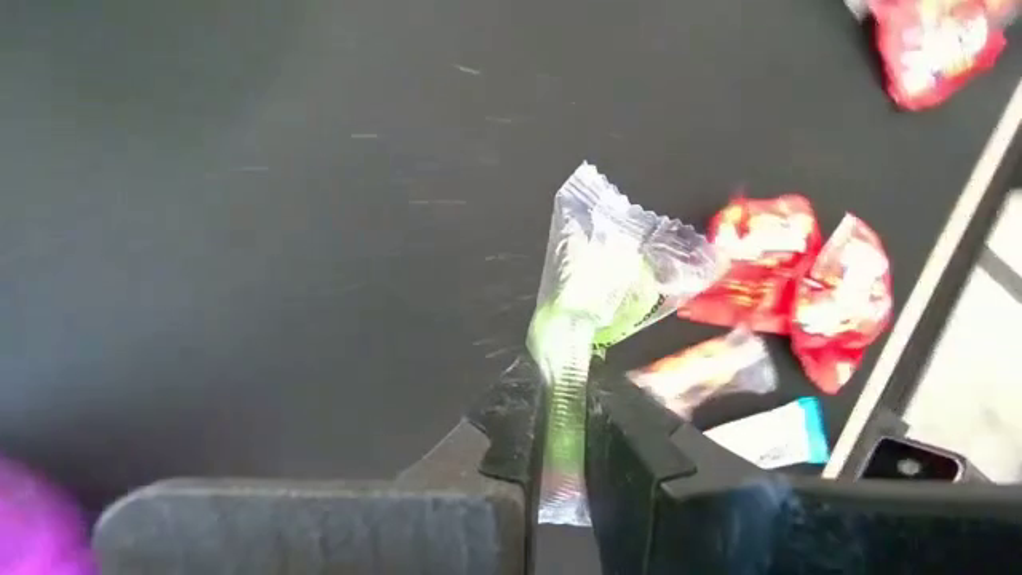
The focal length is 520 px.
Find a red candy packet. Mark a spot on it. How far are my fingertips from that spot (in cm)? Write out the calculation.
Where the fingertips would meet: at (562, 382), depth ≈ 11.0 cm
Red candy packet: at (842, 297), depth ≈ 26.4 cm
Ahead = object depth - fingertip depth = 26.4 - 11.0 = 15.4 cm
Right of the fingertips ≈ 15.9 cm
Down from the fingertips ≈ -1.6 cm
Straight-line distance = √(ahead² + right² + down²) = √(15.4² + 15.9² + (-1.6)²) = 22.2 cm
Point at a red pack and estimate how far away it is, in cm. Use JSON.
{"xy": [942, 42], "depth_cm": 29.0}
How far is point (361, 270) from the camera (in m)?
0.229
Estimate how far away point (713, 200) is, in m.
0.273
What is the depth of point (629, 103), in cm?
26.2
